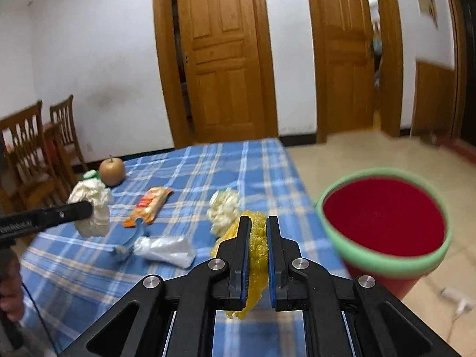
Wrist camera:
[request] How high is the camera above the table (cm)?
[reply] around 18.9 centimeters
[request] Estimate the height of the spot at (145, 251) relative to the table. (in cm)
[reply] around 2.1 centimeters
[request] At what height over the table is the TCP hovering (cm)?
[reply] around 9.9 centimeters
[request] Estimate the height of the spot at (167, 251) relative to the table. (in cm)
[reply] around 2.0 centimeters
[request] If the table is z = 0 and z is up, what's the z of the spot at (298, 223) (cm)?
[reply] around 0.0 centimeters
